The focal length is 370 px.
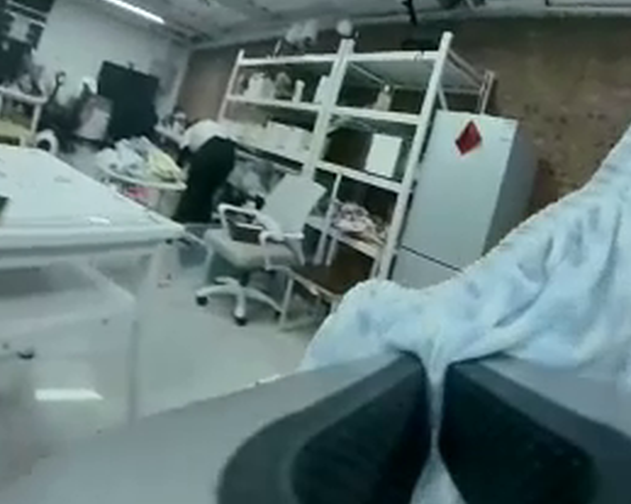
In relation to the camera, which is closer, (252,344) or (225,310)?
(252,344)

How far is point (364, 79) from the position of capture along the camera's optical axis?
2.954m

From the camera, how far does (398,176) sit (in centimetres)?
225.4

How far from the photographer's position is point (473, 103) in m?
2.413

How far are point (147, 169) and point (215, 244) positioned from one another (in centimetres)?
59.7

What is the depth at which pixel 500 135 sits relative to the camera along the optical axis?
5.528ft

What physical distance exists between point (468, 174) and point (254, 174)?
2.234 metres

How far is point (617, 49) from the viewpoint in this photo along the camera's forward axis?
61.62 inches

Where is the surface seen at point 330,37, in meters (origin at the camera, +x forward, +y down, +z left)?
(3.856, -2.468, -0.059)

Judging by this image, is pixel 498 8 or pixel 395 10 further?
pixel 395 10

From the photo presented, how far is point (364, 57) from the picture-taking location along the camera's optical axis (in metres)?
2.449

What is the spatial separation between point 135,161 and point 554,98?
8.770 feet

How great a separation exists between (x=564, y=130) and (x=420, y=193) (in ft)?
3.530

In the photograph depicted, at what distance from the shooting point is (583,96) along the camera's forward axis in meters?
1.783

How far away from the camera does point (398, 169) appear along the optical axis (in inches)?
88.17

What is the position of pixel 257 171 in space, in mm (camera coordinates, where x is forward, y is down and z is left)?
(3517, -741, 570)

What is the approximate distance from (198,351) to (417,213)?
139.7cm

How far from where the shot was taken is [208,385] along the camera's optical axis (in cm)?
169.6

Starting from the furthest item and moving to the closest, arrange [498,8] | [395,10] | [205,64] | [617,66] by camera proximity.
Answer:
[205,64] → [395,10] → [498,8] → [617,66]

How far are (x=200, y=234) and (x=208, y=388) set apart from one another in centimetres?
138.4

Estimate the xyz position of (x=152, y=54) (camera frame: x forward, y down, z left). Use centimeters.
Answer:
(569.6, -312.1, 292.7)

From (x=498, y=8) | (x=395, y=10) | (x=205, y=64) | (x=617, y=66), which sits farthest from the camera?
(x=205, y=64)
